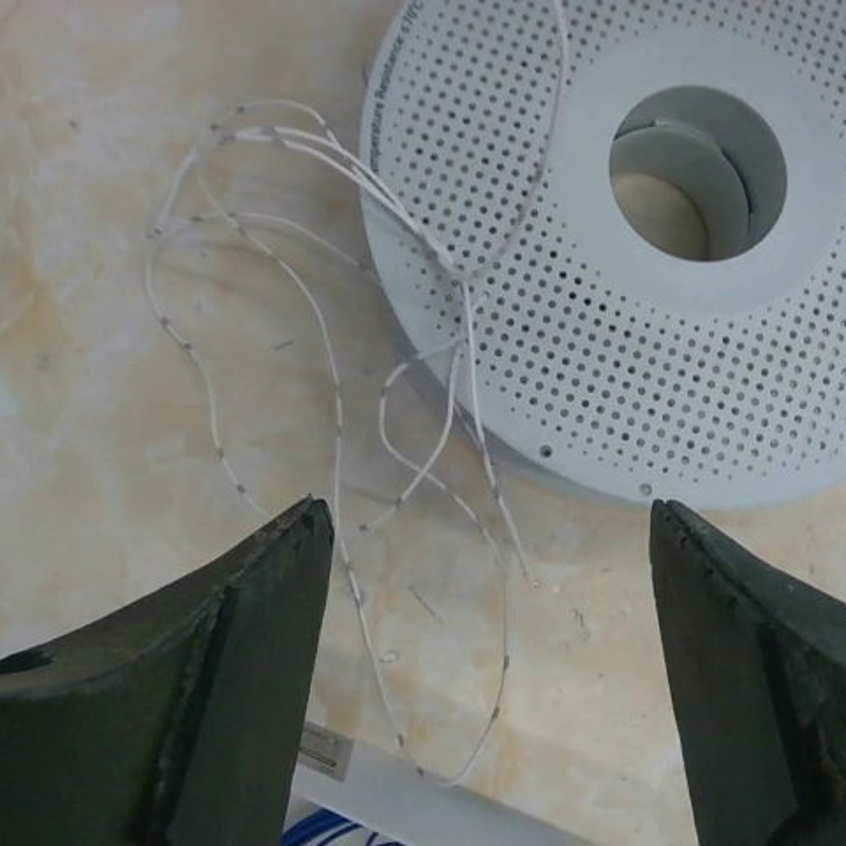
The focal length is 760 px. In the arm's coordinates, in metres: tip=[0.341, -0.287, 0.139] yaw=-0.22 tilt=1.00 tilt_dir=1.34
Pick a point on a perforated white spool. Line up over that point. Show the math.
Perforated white spool: pixel (788, 335)
Where the gripper would land: (482, 521)
Gap right in the image ≈ 0.087 m
Gap up in the image ≈ 0.054 m
Image right, in the arm's axes = (cos(yaw), sin(yaw)) = (cos(-0.22), sin(-0.22)) = (0.976, -0.218)
Image up, in the arm's axes = (-sin(yaw), cos(yaw)) = (0.218, 0.976)
Move = gap right × image right + gap up × image up = 0.087 × (0.976, -0.218) + 0.054 × (0.218, 0.976) = (0.097, 0.034) m
New position = tip + move = (0.341, -0.287) + (0.097, 0.034) = (0.438, -0.253) m
Length of the move = √(0.097² + 0.034²) = 0.103 m
Lined up already (within 0.02 m)? 0.103 ≥ 0.02, so no
